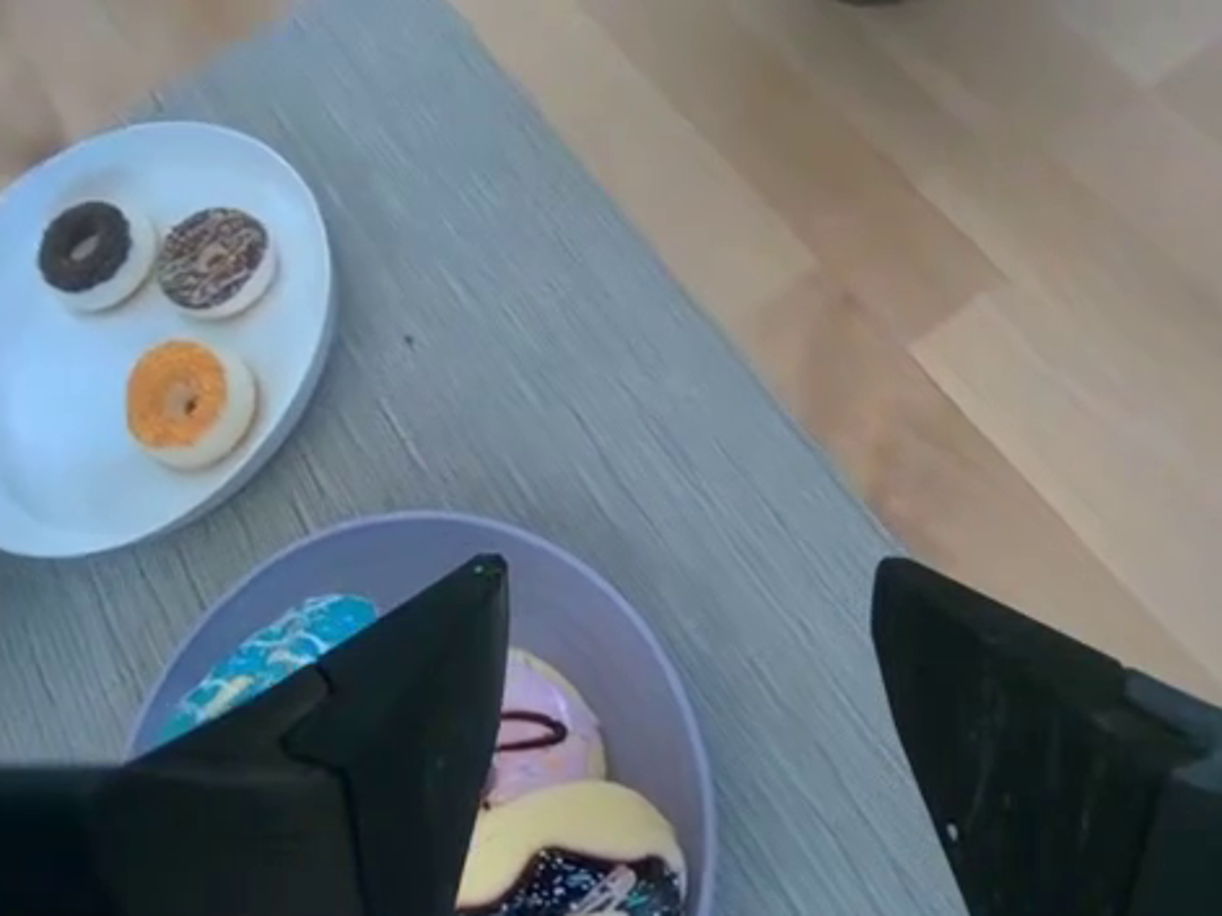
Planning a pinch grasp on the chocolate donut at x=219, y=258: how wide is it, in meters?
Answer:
0.050
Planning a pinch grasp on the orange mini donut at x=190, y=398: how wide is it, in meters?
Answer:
0.052
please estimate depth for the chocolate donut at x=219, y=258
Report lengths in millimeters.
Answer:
353
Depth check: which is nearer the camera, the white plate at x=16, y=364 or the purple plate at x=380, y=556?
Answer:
purple plate
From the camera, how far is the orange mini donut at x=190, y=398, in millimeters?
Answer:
328
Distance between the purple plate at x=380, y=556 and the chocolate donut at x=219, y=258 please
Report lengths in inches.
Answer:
6.1
